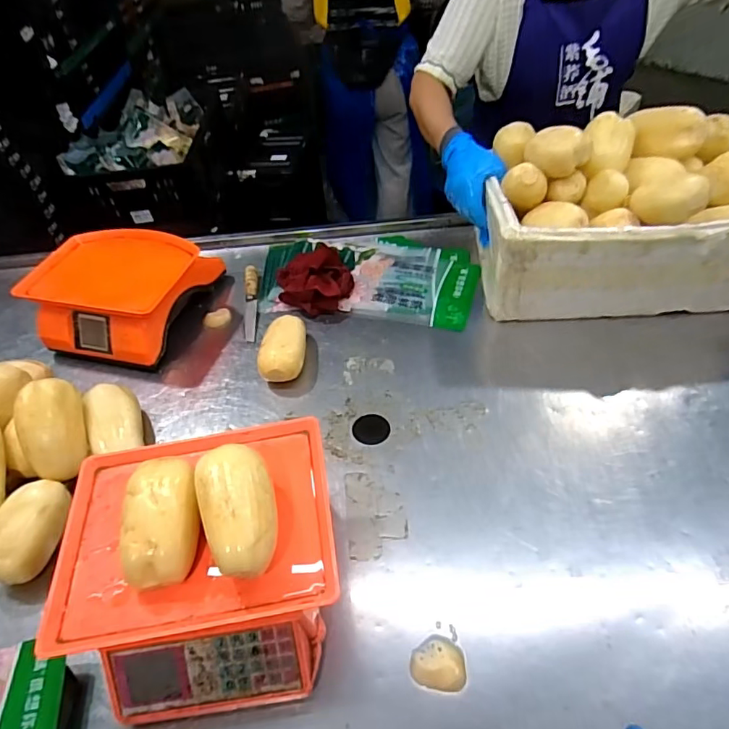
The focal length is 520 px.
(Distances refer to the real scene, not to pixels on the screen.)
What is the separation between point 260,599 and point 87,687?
0.845 feet

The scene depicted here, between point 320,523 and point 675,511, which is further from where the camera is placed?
point 675,511

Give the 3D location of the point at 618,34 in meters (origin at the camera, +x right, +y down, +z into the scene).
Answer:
(0.515, -0.668, 1.084)

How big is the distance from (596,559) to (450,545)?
0.590 ft

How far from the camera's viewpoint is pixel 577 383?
35.14 inches

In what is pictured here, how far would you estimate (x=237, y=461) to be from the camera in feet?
1.788

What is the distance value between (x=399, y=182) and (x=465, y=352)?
1.639 m

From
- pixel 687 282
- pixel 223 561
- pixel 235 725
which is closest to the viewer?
pixel 223 561

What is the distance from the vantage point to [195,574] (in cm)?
53.2

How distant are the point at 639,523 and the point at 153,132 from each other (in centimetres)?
173.5

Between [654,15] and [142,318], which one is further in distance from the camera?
[654,15]

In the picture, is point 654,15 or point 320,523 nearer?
point 320,523

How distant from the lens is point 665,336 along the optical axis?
37.00 inches

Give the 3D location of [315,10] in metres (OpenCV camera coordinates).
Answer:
(-0.177, -1.261, 1.902)

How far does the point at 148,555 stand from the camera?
49.8 centimetres

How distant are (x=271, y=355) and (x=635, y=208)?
0.642 metres

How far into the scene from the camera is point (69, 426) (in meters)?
0.754

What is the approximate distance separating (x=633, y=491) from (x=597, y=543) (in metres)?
0.098

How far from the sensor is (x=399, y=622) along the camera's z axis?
1.971 feet

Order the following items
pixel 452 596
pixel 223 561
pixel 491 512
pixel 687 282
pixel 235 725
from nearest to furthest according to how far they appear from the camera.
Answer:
pixel 223 561 < pixel 235 725 < pixel 452 596 < pixel 491 512 < pixel 687 282

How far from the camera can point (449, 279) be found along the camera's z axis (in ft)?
3.461

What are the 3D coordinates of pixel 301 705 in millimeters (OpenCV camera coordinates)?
(-69, 374, 549)

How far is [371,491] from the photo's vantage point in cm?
72.7
